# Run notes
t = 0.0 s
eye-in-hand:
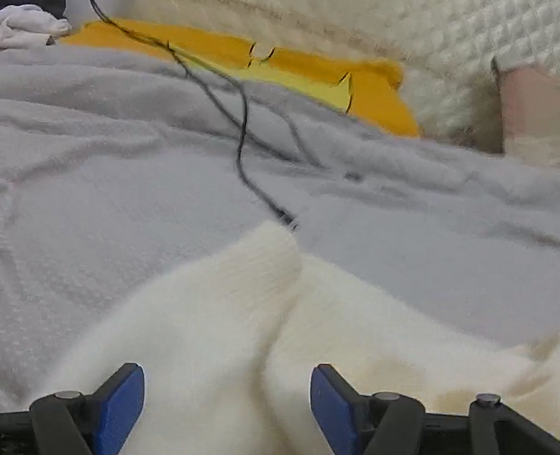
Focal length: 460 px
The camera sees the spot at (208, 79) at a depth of 0.61 meters.
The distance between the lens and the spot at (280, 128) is 0.58 meters.
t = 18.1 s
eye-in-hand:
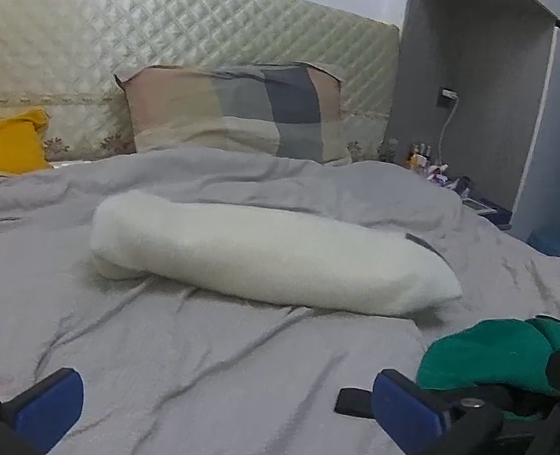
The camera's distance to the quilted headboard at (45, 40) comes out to 1.08 meters.
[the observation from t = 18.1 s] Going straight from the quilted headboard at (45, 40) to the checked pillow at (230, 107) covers 0.56 meters.
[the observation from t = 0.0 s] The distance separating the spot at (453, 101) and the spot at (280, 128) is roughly 0.64 meters.
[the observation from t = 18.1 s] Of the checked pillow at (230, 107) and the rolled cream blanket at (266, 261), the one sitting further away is the checked pillow.
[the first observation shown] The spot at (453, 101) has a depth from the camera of 1.03 meters.
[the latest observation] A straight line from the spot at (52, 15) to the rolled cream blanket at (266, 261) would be 1.00 meters long.
